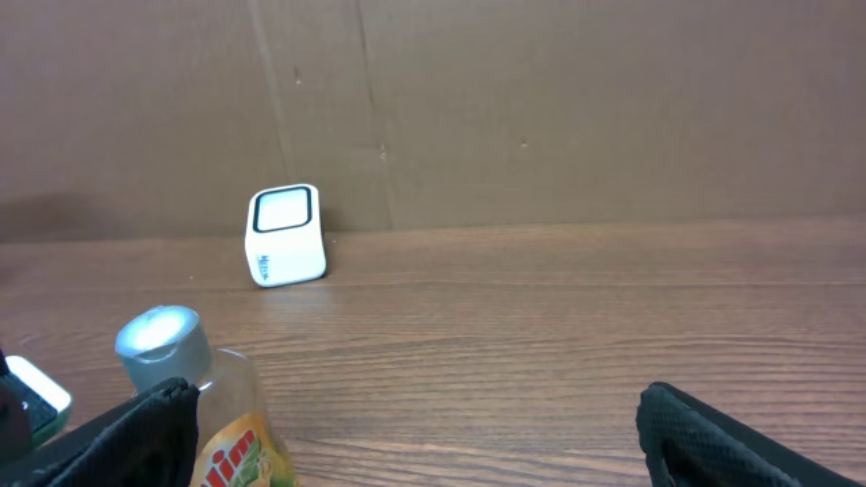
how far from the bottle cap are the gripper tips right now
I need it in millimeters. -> About 141 mm straight-line.
